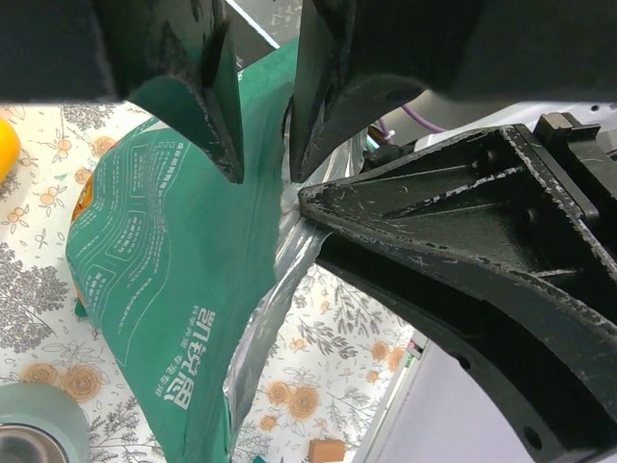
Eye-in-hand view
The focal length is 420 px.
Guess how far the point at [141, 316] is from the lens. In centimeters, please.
19 cm.

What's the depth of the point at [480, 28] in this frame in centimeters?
3 cm.

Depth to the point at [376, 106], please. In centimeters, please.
8 cm.

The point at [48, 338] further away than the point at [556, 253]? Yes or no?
Yes.

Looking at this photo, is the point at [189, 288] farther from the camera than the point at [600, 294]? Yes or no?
Yes.

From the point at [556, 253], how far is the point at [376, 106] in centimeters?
9 cm.

